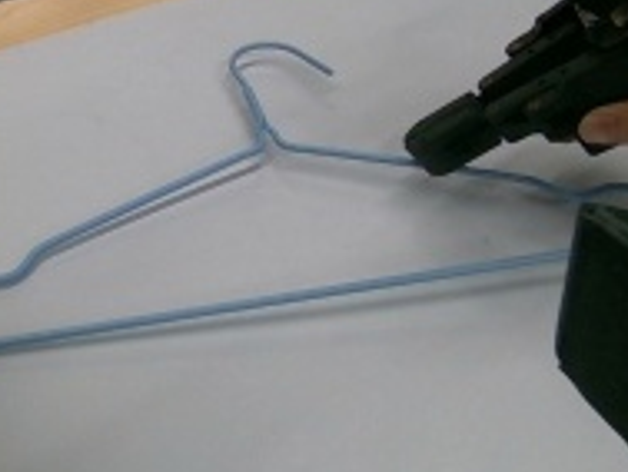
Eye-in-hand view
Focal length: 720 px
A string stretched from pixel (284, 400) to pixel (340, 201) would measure 0.121 metres.
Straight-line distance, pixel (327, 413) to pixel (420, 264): 0.096 metres.
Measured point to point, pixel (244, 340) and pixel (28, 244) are 0.109 metres apart.
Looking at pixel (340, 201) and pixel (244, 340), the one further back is pixel (340, 201).
